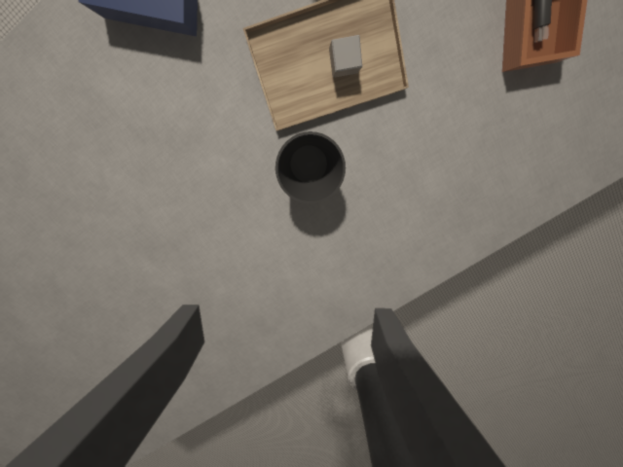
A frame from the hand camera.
Prompt: Please estimate how far the block at pixel column 346, row 55 lies from the tray at pixel column 307, row 62.
Response: about 56 millimetres

Prompt: Which one is closer up, the plug at pixel column 541, row 18 or the spot at pixel column 317, row 353?
Response: the plug at pixel column 541, row 18

Prompt: The spot at pixel column 298, row 193 — depth?
Response: about 344 millimetres

Prompt: how far is it the spot at pixel column 298, row 193 to the spot at pixel column 317, row 353
Response: about 318 millimetres

Prompt: How far from the camera would you say the tray at pixel column 307, row 62 is?
Response: about 346 millimetres

